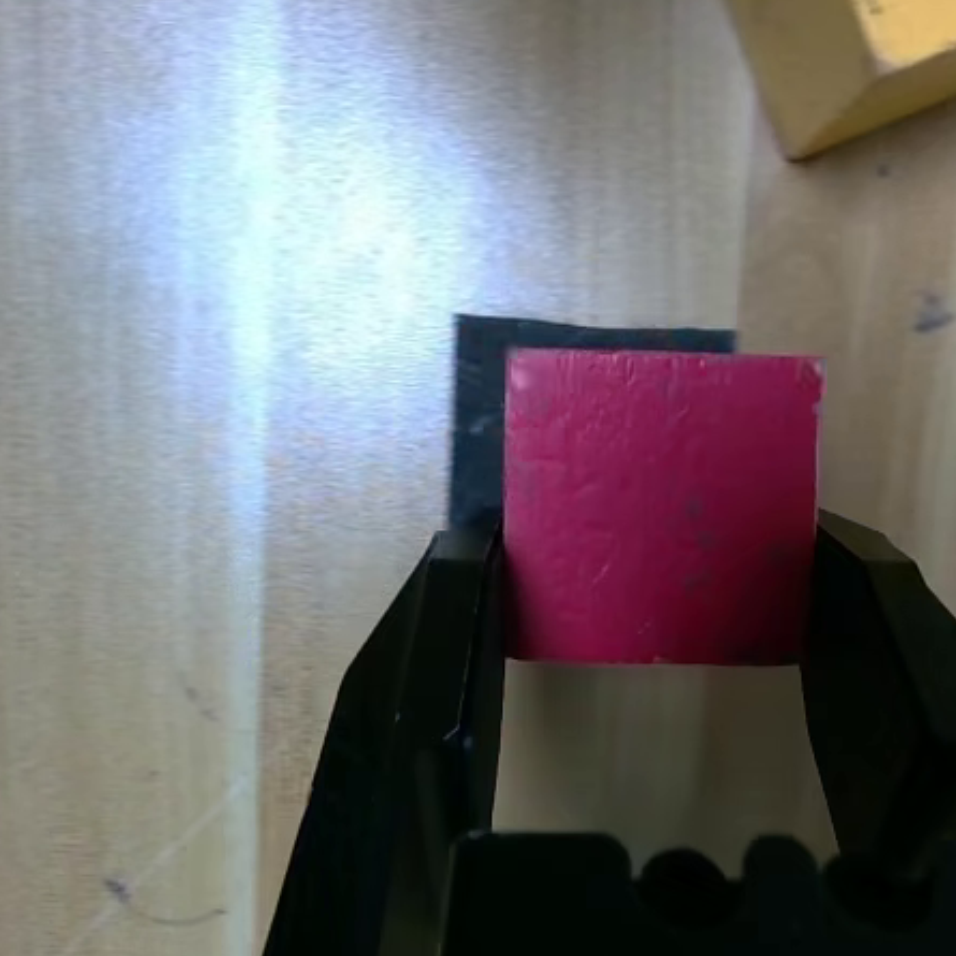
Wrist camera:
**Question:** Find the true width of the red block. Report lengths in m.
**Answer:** 0.041 metres

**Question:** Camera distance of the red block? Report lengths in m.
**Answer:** 0.111 metres

